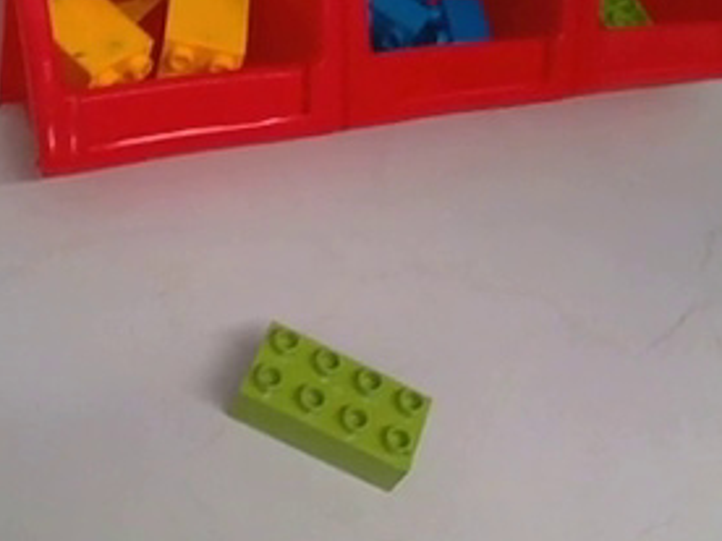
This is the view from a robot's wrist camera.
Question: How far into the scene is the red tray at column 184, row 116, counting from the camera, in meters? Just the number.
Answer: 0.373

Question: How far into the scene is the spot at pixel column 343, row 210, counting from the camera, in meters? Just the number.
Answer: 0.423

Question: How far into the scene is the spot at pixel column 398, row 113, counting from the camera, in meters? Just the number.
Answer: 0.423

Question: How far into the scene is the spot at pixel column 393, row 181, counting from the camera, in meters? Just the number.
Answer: 0.441

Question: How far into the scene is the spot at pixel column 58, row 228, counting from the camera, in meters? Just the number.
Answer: 0.373

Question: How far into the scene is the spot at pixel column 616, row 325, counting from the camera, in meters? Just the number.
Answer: 0.439

